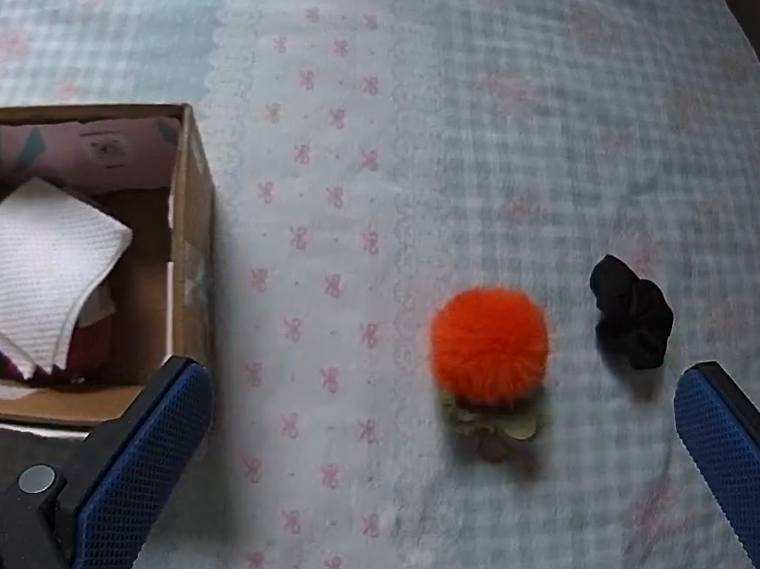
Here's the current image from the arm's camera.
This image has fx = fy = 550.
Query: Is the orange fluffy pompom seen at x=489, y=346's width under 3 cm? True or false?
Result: false
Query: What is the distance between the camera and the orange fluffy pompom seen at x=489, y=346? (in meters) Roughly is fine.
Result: Close to 0.30 m.
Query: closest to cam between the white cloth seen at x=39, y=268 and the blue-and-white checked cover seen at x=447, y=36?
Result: The white cloth, I think.
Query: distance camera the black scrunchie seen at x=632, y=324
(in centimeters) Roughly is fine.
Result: It's about 35 cm away.
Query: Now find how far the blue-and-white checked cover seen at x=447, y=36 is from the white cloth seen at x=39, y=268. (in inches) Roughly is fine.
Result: Around 14 in.
